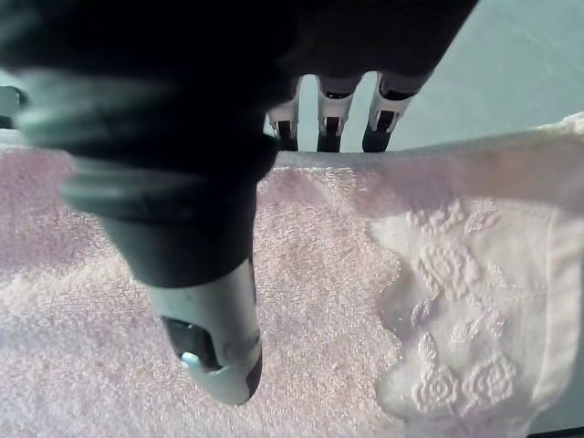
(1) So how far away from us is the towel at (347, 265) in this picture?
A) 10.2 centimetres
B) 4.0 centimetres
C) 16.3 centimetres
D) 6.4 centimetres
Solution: C)
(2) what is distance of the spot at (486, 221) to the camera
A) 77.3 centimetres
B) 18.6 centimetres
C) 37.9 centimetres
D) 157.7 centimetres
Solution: B)
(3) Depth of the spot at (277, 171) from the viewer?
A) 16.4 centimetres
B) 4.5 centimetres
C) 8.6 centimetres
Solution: A)
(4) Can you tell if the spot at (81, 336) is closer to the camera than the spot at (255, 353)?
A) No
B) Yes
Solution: A)
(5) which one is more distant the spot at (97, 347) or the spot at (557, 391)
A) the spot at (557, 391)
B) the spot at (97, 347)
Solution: A)
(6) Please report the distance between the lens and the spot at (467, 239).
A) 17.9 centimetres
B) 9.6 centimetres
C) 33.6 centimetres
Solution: A)
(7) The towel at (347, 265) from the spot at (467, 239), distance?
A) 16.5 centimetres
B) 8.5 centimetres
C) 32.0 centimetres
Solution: B)
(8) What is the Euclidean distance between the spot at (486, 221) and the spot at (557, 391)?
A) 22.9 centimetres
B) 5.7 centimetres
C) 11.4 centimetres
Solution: C)
